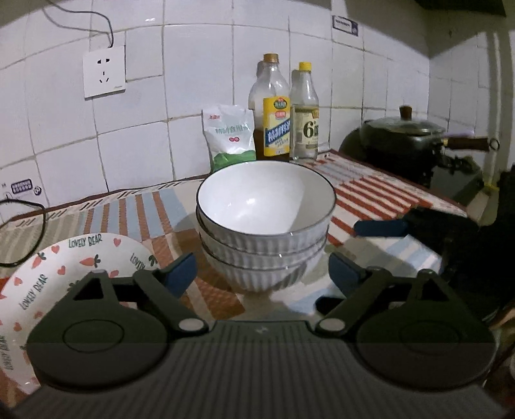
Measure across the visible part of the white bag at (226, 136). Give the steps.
Actual size ≈ 10.4 cm
Edge pixels: (206, 140), (253, 131)
Size in the image = √((253 − 206)² + (140 − 131)²) = 48 px
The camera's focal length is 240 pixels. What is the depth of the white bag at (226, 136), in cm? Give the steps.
Distance from the camera = focal length × actual size ÷ size in the image = 240 × 10.4 ÷ 48 = 52.0 cm
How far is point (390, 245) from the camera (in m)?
0.28
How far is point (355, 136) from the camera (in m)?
0.69
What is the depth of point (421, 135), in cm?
48.8
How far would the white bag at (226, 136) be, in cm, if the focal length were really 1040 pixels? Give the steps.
Distance from the camera = focal length × actual size ÷ size in the image = 1040 × 10.4 ÷ 48 = 225.3 cm
